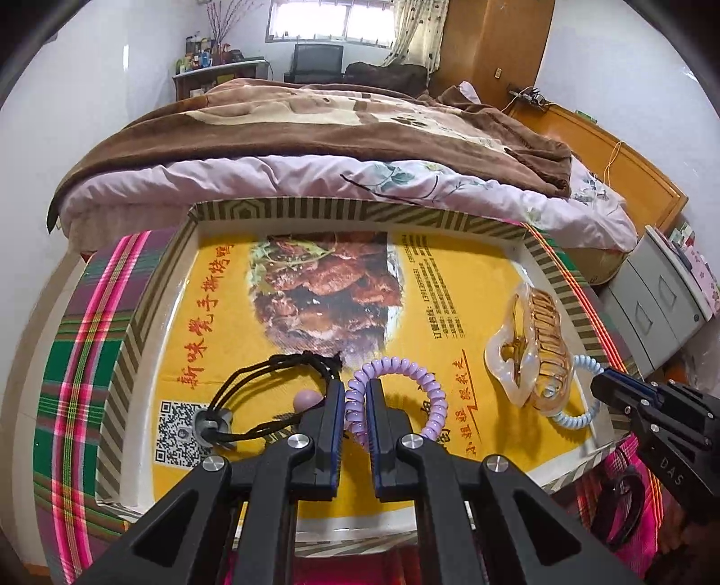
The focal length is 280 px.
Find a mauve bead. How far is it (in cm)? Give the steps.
Location: (306, 398)
Edge pixels: (293, 405), (319, 392)
Size in the image = sqrt((319 - 293)^2 + (405 - 392)^2) = 29 px
Actual size ≈ 1.5 cm
Distance = focal length * actual size / size in the image = 280 * 1.5 / 29 = 14.5 cm
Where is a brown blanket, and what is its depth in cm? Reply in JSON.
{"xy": [246, 116], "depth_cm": 57.9}
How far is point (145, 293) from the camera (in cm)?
13.2
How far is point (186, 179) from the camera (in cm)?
38.9
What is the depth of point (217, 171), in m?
0.41
